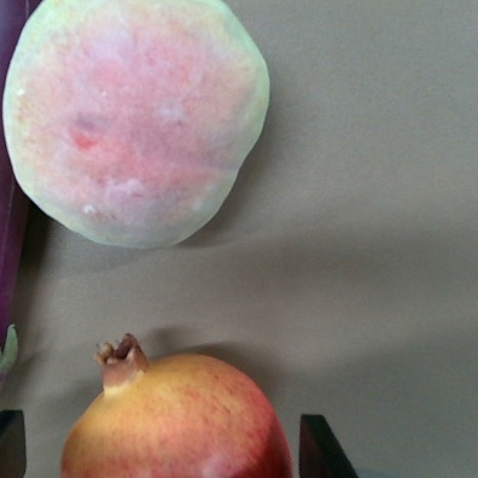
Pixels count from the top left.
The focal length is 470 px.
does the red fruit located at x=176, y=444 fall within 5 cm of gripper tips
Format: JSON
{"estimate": true}
